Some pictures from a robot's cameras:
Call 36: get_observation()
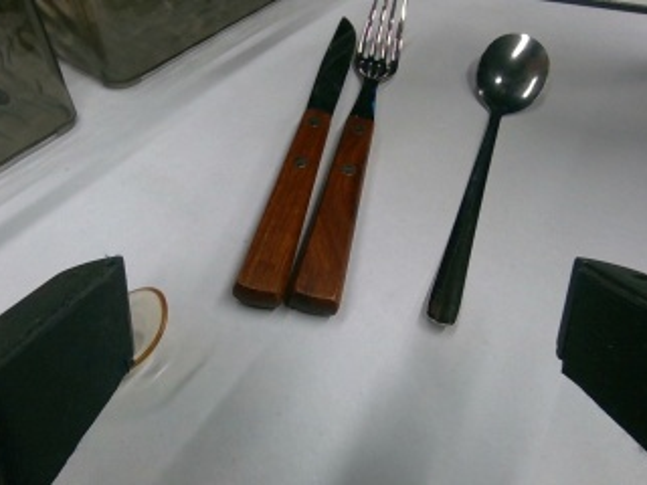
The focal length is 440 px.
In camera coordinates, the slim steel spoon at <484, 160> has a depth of 0.20 m.
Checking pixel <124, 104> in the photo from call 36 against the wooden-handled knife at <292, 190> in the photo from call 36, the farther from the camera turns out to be pixel <124, 104> in the photo from call 36.
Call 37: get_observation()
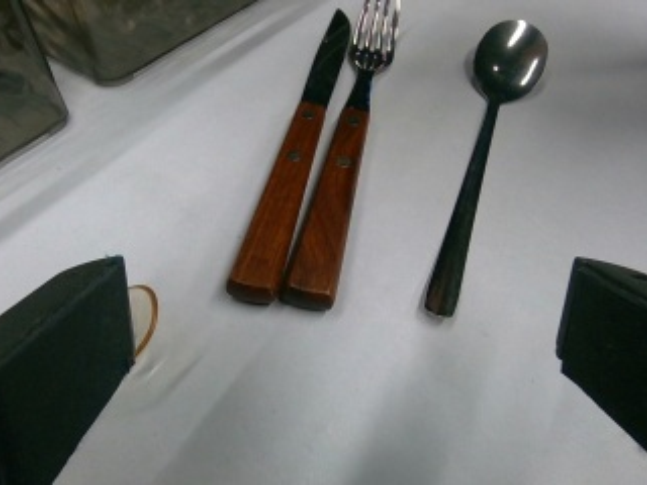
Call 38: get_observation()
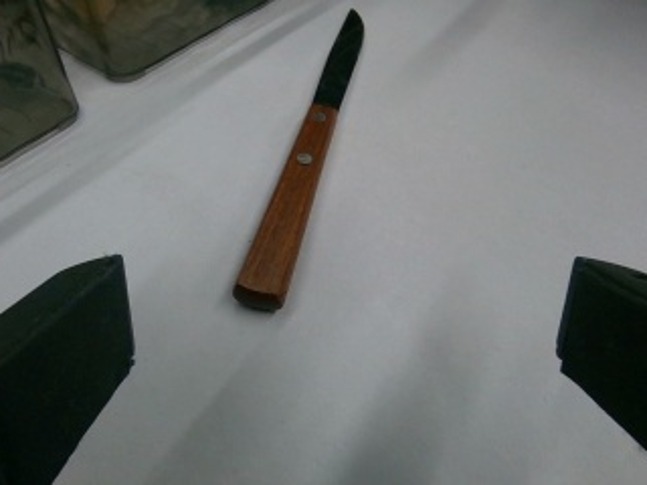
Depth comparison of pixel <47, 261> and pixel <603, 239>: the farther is pixel <603, 239>.
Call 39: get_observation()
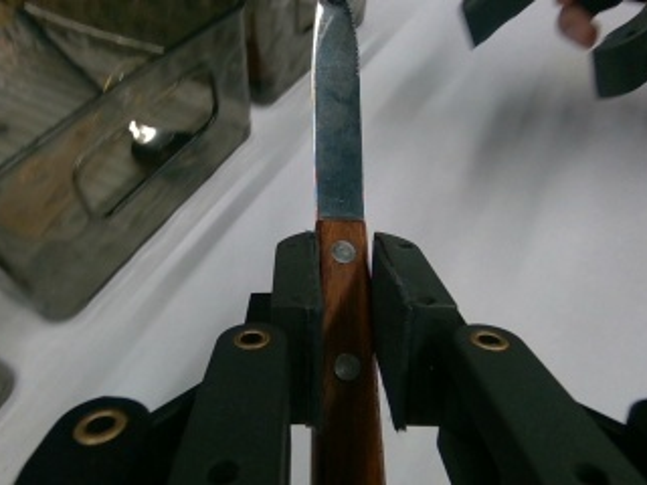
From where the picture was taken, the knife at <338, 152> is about 0.10 m away.
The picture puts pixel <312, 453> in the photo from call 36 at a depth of 0.11 m.
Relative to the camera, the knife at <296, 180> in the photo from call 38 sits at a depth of 0.16 m.
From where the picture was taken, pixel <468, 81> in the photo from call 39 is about 0.31 m away.
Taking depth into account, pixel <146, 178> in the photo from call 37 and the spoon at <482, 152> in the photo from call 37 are 0.14 m apart.
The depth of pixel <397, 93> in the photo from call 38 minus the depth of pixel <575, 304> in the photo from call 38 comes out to 0.13 m.
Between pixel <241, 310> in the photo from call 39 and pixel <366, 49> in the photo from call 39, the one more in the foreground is pixel <241, 310> in the photo from call 39.
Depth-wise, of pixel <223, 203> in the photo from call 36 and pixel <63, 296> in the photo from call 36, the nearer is pixel <63, 296> in the photo from call 36.
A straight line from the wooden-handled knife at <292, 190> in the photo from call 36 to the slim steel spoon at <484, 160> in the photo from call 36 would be 0.09 m long.
